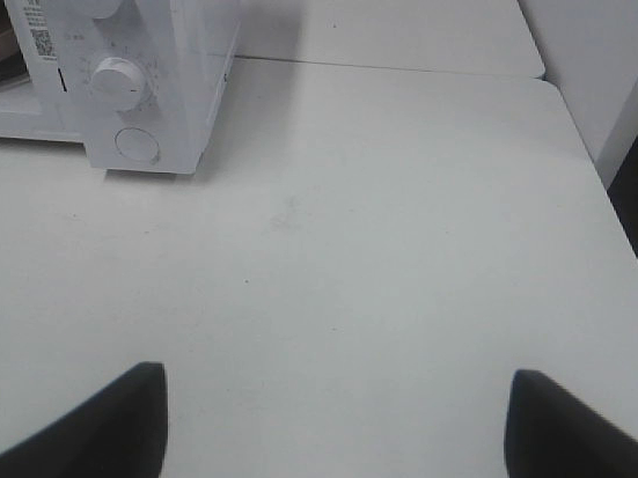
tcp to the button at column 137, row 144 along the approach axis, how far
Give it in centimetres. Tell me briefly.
40.0 cm or so.
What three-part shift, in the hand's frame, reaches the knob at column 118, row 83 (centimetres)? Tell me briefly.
About 16.3 cm left, 3.7 cm up and 36.0 cm forward.
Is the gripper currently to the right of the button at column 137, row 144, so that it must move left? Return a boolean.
True
